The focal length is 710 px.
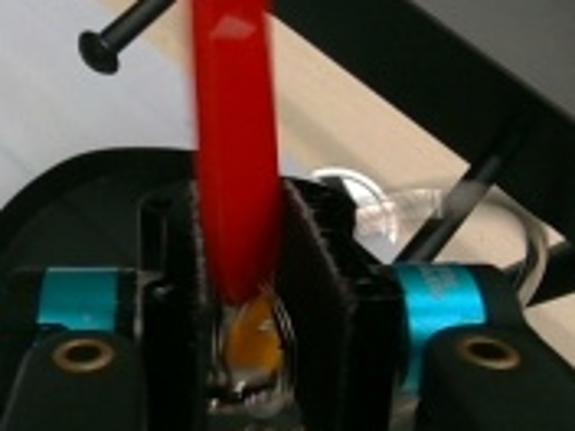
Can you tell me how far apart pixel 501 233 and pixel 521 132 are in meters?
0.227

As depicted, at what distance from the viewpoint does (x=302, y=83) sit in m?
0.357

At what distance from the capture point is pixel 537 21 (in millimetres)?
1249

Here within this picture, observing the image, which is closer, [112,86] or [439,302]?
[439,302]

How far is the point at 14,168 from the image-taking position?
1.000 ft

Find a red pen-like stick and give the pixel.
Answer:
(233, 119)

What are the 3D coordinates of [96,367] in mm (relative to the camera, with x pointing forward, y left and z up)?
(66, 18, -14)

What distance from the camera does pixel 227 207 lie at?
0.109m

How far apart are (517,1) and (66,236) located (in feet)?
3.705

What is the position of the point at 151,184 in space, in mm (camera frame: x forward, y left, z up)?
(311, 60, 14)

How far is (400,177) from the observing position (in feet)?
1.131

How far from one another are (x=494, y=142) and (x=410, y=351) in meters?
0.063

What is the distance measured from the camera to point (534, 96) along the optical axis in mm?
126

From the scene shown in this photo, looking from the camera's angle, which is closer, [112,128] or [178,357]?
[178,357]

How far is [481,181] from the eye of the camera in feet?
0.425

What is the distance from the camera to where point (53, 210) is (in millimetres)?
298

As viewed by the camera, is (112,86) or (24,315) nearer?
(24,315)

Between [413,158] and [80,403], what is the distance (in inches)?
11.94
